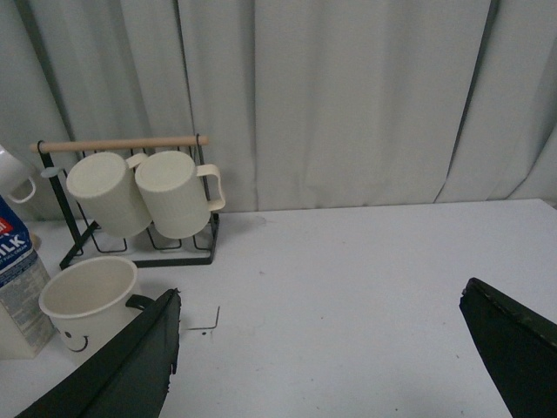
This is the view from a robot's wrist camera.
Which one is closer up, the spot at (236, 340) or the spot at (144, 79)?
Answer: the spot at (236, 340)
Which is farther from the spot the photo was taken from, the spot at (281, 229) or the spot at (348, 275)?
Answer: the spot at (281, 229)
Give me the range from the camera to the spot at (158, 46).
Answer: around 461 mm
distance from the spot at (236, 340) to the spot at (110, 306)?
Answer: around 144 mm
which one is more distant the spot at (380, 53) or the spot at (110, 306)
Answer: the spot at (380, 53)
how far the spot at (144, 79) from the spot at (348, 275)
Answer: around 399 mm
